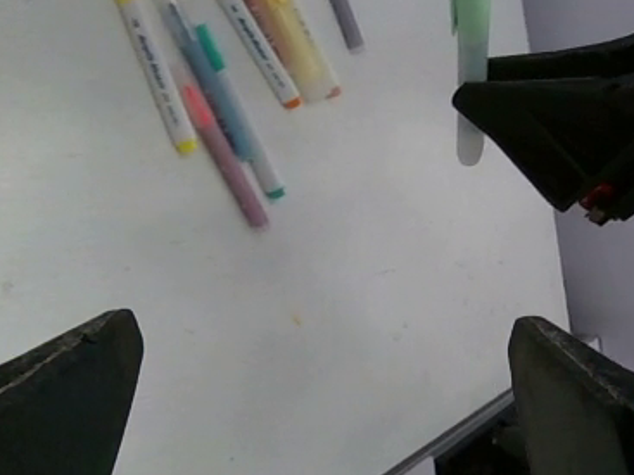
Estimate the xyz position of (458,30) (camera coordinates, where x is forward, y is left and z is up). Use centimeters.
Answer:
(33.2, -7.0, 10.2)

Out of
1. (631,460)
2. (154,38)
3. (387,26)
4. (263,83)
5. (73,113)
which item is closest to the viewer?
(631,460)

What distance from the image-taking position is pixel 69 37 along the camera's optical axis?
373 millimetres

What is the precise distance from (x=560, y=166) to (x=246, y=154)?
20.6cm

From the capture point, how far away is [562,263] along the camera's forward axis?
874 mm

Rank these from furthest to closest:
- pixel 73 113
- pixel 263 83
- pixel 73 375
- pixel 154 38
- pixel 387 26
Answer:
pixel 387 26 > pixel 263 83 > pixel 154 38 > pixel 73 113 > pixel 73 375

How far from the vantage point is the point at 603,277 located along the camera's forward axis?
0.844 m

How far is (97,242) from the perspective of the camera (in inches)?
14.72

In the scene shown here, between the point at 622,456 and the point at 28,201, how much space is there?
12.80 inches

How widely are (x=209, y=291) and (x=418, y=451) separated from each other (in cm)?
25.8

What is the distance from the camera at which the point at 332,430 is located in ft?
1.626

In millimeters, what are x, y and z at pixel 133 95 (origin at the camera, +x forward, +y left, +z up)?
(399, 106, 82)

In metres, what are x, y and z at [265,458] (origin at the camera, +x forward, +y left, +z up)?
(0.447, 0.034, -0.146)

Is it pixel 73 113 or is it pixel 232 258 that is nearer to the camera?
pixel 73 113

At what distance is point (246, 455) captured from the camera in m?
0.435

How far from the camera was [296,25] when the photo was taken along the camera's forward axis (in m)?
0.486

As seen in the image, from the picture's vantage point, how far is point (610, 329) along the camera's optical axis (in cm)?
85.0

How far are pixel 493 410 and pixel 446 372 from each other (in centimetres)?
8.5

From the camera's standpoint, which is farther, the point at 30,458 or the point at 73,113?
the point at 73,113

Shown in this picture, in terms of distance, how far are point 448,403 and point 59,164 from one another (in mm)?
400

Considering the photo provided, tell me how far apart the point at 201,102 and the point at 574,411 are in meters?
0.358

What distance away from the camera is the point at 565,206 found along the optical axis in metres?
0.333

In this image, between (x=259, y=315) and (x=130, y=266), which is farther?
(x=259, y=315)
